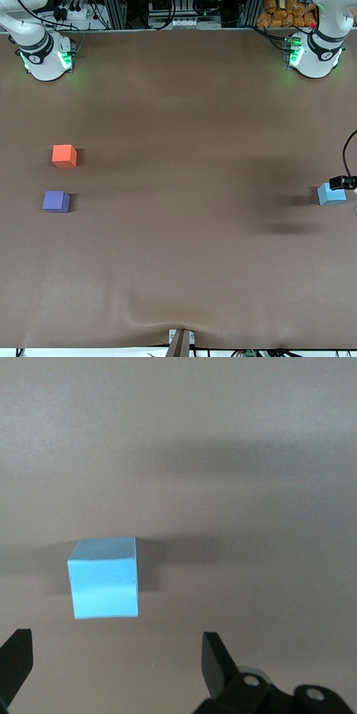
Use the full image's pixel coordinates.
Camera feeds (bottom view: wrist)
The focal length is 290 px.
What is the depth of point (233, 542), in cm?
30.5
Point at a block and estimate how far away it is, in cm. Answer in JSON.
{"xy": [104, 577], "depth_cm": 25.3}
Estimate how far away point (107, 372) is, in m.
0.26
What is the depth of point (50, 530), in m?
0.30
